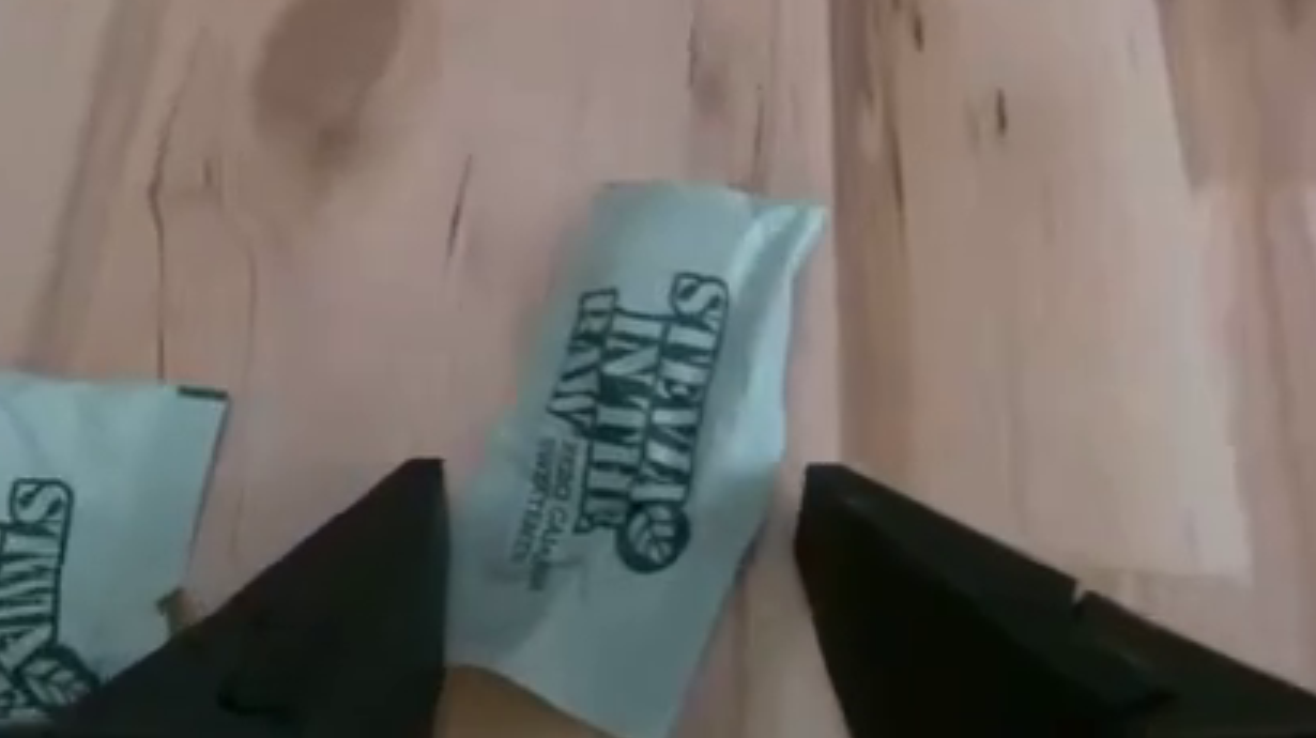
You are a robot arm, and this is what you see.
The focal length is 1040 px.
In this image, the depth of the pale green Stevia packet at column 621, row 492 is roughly 12 cm.
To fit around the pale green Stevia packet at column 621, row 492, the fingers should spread 3 cm.
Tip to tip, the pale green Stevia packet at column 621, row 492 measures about 7 cm.
